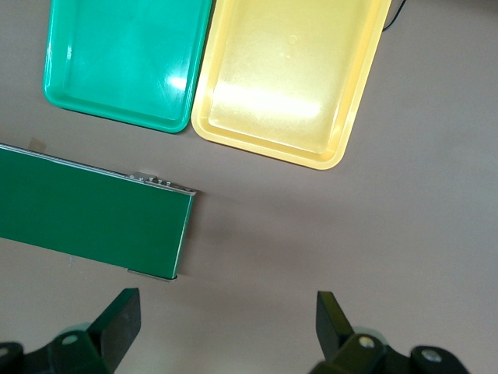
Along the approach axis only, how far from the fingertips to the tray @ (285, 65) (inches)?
14.8 inches
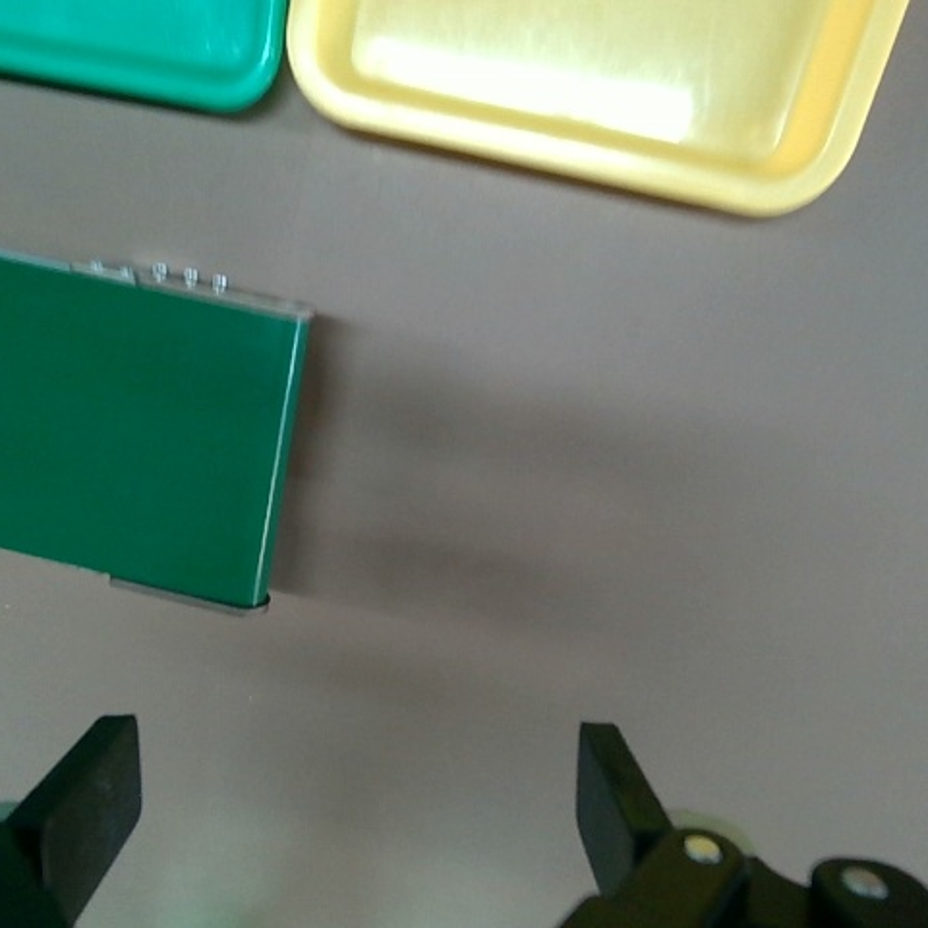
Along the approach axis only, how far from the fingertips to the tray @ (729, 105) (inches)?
8.6 inches
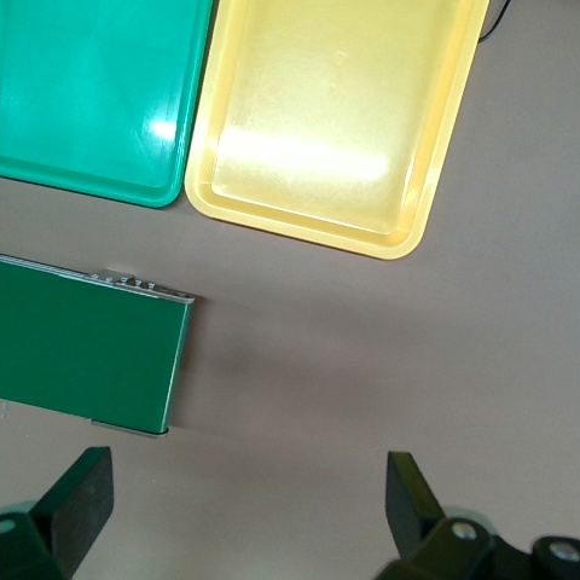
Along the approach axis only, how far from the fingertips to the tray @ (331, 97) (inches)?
14.8 inches
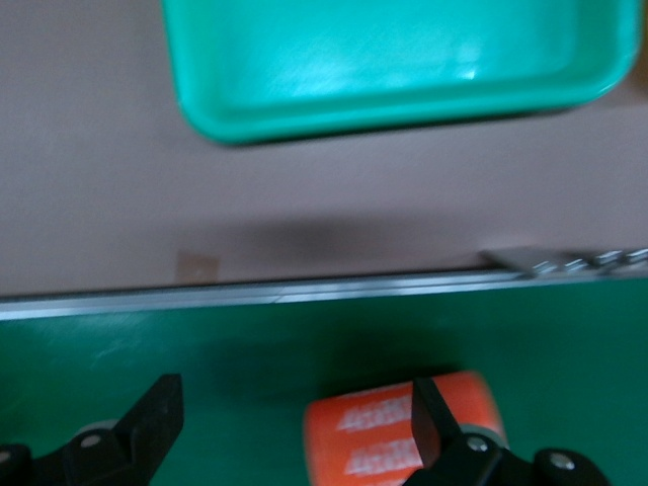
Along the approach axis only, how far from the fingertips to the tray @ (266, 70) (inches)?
3.8 inches
